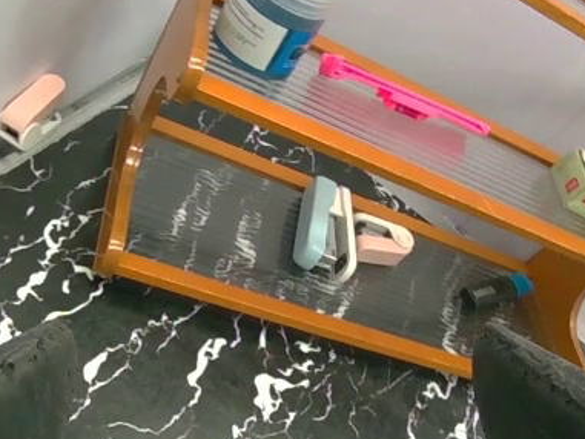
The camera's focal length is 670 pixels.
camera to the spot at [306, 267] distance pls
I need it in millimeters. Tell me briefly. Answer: Close to 562 millimetres.
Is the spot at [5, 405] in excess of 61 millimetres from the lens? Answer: Yep
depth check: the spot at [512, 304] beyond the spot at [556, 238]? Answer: Yep
